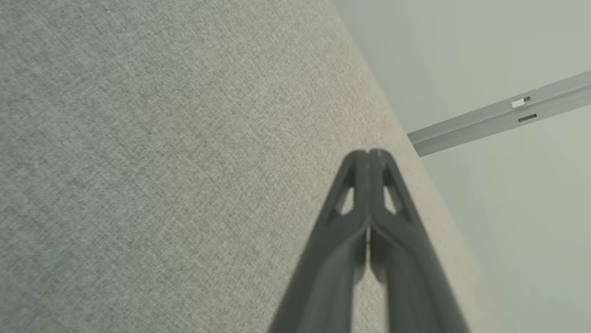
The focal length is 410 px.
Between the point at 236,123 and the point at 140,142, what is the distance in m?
0.058

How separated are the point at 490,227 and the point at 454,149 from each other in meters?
0.237

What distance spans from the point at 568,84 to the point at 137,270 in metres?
0.752

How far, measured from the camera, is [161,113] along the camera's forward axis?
0.191 m

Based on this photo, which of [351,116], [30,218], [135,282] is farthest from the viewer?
[351,116]

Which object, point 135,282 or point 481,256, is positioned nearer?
point 135,282

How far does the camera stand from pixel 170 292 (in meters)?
0.174

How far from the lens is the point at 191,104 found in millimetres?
205

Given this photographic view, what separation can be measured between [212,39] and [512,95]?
65.8 cm

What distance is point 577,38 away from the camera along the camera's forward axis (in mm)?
598

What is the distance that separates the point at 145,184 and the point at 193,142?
0.108 feet

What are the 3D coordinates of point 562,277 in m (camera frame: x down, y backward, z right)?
(0.281, -0.934, 0.667)

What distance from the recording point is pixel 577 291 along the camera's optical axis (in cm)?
94.8

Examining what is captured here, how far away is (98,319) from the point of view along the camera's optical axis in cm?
15.2

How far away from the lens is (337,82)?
339 mm

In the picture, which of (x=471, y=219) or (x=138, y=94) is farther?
(x=471, y=219)

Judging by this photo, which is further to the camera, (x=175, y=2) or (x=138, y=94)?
(x=175, y=2)

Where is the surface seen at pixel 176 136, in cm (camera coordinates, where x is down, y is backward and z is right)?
(-1.4, -19.3, -5.3)

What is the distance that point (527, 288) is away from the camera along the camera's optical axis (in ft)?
3.232

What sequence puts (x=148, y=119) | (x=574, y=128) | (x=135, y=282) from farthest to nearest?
(x=574, y=128) > (x=148, y=119) > (x=135, y=282)

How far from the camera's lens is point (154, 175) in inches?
7.09

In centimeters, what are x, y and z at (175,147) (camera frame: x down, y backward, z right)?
(-0.9, -19.1, -5.3)

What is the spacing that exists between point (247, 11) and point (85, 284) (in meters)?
0.185
